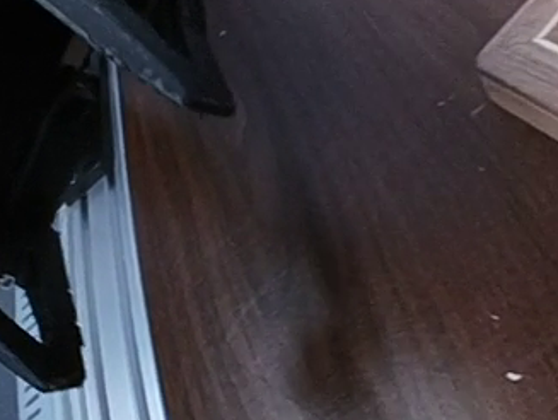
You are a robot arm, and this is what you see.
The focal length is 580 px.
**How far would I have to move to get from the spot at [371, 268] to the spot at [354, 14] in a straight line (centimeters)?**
about 16.5 cm

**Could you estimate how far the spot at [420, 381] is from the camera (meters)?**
about 0.206 m

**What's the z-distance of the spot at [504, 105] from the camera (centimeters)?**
about 23.6 cm

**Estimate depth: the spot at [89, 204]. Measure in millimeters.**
about 399 mm

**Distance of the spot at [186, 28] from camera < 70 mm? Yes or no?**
no

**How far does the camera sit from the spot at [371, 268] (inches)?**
about 9.5 in

